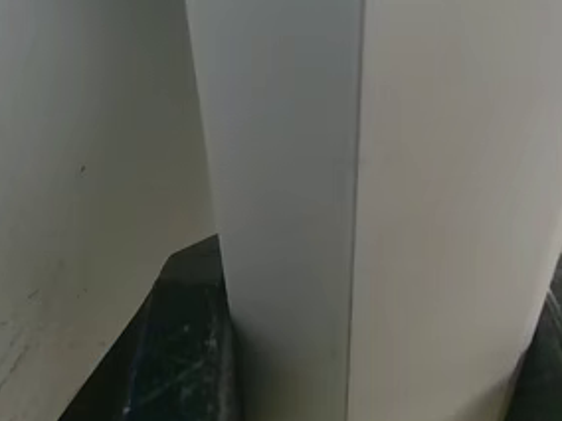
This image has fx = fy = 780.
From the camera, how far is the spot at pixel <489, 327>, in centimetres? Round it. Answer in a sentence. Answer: The spot at pixel <489, 327> appears at a camera distance of 7 cm.
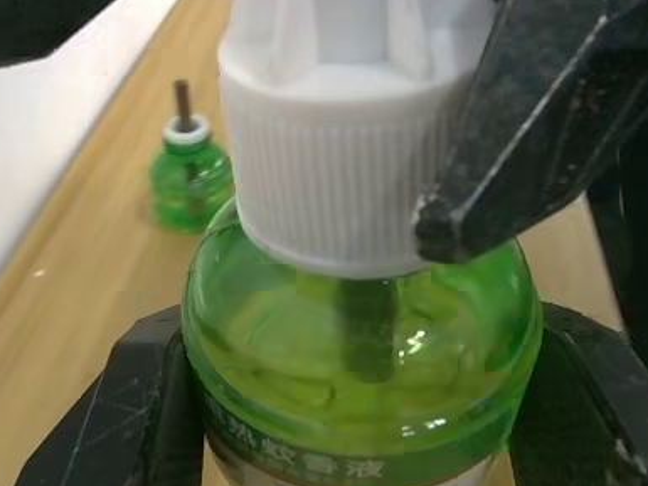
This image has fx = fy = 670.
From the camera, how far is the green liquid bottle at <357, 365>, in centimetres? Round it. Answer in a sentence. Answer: The green liquid bottle at <357, 365> appears at a camera distance of 7 cm.
